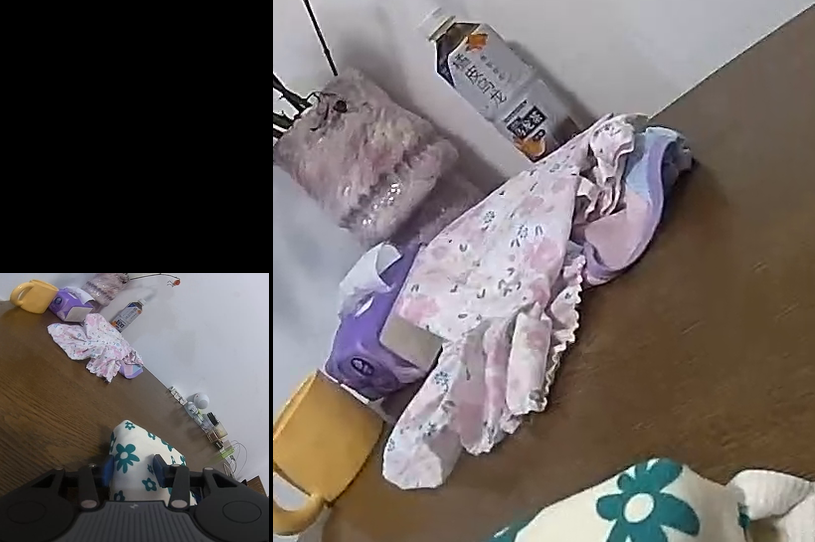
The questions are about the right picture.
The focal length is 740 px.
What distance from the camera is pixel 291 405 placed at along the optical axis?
2.140ft

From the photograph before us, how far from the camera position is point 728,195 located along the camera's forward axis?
40.0 centimetres

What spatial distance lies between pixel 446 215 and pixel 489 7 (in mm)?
207

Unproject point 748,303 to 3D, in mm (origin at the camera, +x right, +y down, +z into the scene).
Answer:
(84, 12, 297)

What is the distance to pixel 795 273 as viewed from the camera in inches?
11.32

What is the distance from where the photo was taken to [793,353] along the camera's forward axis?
0.248m

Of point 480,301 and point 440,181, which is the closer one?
point 480,301

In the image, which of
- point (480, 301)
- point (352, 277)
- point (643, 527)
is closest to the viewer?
point (643, 527)

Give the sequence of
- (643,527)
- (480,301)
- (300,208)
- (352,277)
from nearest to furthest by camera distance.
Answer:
1. (643,527)
2. (480,301)
3. (352,277)
4. (300,208)

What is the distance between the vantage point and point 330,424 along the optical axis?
603mm

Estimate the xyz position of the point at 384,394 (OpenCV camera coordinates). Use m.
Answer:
(-0.152, 0.112, 0.686)

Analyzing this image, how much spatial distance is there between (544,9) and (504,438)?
438 mm

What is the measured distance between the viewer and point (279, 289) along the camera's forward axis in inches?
39.24

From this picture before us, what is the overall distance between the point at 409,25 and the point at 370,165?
0.508 ft

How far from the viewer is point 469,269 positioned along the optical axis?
54.8 centimetres

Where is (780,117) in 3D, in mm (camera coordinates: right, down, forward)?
(140, -98, 434)

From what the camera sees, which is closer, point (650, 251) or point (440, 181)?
point (650, 251)

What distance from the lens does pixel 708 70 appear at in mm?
659

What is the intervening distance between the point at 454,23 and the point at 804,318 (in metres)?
0.504

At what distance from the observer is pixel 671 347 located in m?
0.322

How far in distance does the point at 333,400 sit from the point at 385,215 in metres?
0.185

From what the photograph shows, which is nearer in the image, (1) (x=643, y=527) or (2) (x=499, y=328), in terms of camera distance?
(1) (x=643, y=527)

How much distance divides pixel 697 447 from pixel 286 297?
86.3cm
